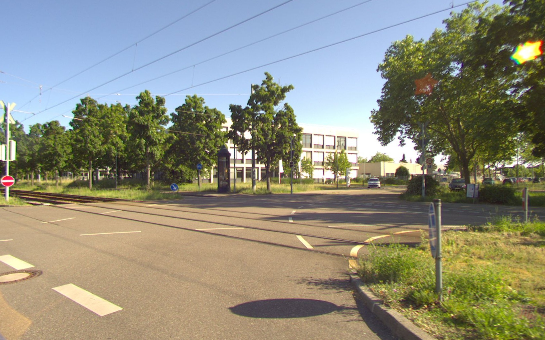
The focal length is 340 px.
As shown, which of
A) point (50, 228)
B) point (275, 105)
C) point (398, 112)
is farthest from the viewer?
point (275, 105)

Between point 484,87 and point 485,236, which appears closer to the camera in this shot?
point 485,236

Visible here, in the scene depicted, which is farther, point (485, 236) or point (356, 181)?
point (356, 181)

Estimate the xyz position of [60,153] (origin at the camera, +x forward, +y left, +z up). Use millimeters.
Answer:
(38542, 25086, 1855)

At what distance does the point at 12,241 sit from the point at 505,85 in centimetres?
3073

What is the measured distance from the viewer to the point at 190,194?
3901cm

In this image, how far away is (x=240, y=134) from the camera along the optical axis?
33.7 meters

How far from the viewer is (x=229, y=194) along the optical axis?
36852 mm

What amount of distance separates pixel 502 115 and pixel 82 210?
24277mm

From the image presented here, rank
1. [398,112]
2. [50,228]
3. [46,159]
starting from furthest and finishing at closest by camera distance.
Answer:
[46,159] → [398,112] → [50,228]

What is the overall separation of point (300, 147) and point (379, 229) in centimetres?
2629

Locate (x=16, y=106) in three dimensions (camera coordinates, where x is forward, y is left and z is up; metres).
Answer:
(18.91, 14.91, 3.63)

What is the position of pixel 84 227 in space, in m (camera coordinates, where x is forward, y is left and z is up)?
(9.86, 5.66, -1.70)

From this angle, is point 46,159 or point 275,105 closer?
point 275,105

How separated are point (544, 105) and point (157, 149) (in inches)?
974

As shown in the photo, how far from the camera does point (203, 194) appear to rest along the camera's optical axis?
123 feet

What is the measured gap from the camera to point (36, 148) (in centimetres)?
4702

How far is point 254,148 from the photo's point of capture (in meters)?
36.3

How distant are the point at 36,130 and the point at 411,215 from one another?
5308cm

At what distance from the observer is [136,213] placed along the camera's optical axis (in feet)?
47.8

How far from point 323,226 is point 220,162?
28.5 m

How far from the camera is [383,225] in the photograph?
34.8ft

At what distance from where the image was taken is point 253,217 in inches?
512
